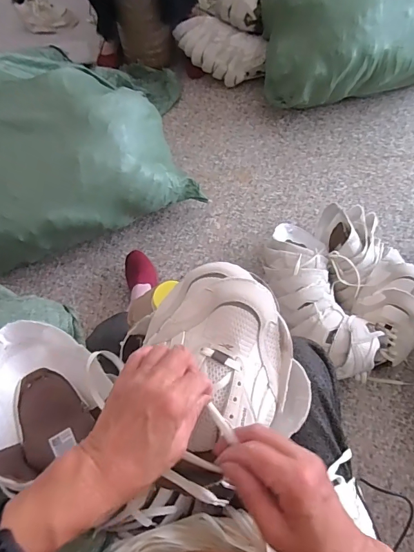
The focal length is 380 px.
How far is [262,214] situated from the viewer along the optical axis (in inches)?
44.06

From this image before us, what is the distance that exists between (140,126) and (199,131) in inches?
14.50

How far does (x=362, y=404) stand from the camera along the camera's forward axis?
0.88 metres

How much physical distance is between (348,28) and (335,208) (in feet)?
1.57

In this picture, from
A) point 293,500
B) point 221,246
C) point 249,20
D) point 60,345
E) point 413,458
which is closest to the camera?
point 293,500

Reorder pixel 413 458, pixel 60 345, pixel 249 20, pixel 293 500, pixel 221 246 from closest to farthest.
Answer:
pixel 293 500 < pixel 60 345 < pixel 413 458 < pixel 221 246 < pixel 249 20

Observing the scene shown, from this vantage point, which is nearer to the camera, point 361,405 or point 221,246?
point 361,405

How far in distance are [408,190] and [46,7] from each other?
4.898 ft

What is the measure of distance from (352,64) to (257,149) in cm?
34.7

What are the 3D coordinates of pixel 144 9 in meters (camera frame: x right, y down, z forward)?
(-0.201, -0.854, 1.207)

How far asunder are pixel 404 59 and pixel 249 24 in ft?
1.63

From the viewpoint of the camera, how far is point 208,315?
1.338 feet

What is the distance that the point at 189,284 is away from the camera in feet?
1.44

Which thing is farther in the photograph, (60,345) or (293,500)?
(60,345)

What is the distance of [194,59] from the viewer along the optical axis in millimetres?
1298

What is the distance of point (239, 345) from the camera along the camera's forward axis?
15.43 inches

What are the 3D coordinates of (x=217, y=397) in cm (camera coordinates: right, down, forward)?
(1.1, 12.0, 37.3)

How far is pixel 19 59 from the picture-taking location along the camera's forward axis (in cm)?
108.7

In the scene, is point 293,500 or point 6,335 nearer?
point 293,500

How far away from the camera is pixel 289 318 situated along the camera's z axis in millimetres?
858

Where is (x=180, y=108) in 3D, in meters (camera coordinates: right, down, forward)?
(-0.091, -0.583, 1.314)

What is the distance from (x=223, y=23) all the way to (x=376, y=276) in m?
1.03

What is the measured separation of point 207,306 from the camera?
409 mm
